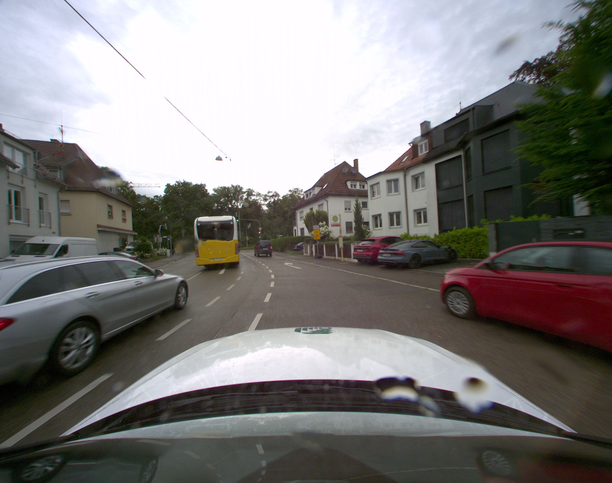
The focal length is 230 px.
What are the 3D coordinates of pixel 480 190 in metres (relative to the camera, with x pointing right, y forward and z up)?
(10.36, 13.95, 3.00)

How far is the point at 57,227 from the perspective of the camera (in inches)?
705

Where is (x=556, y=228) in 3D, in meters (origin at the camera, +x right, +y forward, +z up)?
(6.73, 6.25, 0.30)

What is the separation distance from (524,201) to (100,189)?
3672 cm

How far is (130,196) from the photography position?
59.0 meters

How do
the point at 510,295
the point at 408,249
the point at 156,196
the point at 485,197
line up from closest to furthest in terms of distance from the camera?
the point at 510,295, the point at 408,249, the point at 485,197, the point at 156,196

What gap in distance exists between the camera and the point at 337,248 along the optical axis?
18.0 m

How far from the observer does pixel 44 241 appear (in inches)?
562

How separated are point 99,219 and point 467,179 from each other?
1352 inches

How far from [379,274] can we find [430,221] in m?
11.4

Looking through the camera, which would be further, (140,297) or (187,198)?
(187,198)

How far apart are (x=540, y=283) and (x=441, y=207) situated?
16461 millimetres

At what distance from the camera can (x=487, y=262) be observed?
3.94 m

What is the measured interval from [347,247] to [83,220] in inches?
1056

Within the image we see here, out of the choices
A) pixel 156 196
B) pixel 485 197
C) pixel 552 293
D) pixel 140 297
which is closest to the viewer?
pixel 552 293

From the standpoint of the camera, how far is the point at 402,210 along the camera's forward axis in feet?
67.8

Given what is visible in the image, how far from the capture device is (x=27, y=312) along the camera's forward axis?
242 cm

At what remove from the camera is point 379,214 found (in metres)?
22.7

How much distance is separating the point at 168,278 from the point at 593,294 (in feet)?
23.4

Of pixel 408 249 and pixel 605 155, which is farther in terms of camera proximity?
pixel 408 249

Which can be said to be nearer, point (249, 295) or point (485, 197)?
point (249, 295)

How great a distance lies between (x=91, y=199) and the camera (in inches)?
930

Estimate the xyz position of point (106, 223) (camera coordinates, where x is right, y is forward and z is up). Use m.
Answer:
(-22.92, 25.70, 1.87)
